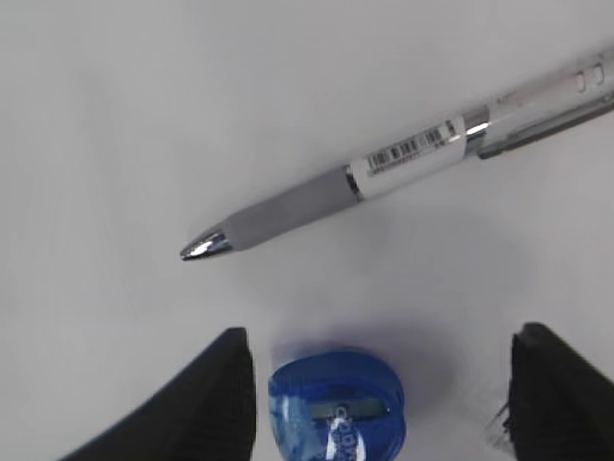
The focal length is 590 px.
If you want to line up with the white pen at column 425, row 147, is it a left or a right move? right
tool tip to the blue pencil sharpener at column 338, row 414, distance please 6 cm
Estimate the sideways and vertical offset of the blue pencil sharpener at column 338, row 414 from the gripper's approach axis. 1 cm left, then 5 cm down
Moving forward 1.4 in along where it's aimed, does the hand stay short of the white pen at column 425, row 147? yes
